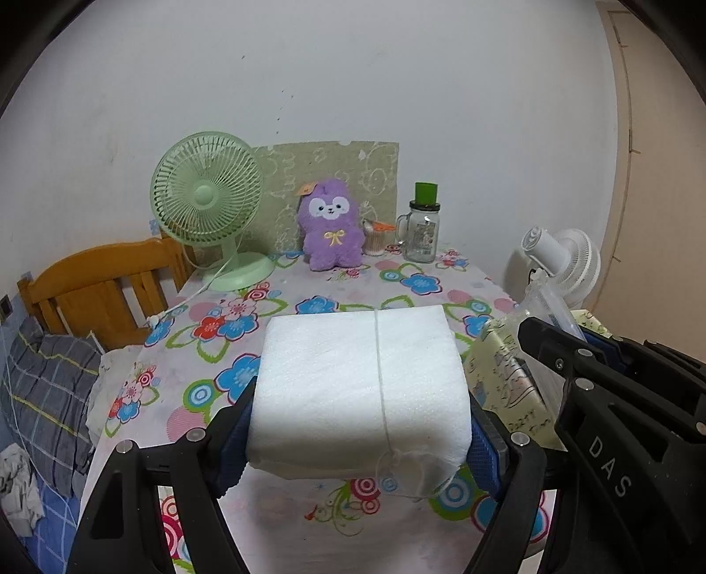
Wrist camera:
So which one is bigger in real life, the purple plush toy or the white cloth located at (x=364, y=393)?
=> purple plush toy
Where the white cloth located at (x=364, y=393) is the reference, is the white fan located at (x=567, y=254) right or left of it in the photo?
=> right
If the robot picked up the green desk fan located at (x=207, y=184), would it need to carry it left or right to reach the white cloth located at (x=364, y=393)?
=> right
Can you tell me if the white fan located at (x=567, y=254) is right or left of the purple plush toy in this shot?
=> right
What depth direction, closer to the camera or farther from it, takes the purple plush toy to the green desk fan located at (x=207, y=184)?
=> closer
